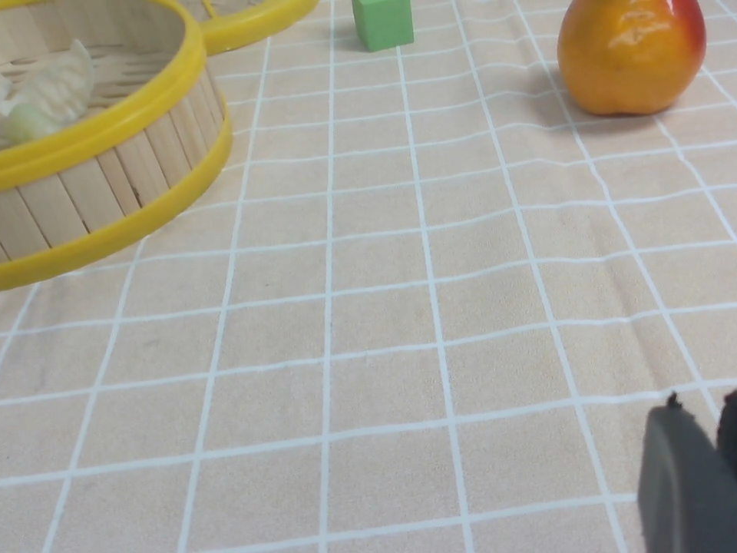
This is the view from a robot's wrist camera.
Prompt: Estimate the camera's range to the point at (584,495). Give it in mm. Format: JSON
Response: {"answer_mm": 231}

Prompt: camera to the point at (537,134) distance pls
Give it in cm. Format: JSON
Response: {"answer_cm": 40.2}

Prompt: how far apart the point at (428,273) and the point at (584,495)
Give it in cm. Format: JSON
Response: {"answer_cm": 13.0}

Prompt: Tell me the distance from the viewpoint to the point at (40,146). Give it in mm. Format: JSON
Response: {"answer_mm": 333}

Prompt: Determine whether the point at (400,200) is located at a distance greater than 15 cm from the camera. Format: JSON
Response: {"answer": true}

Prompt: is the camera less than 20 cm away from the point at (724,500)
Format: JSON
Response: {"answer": true}

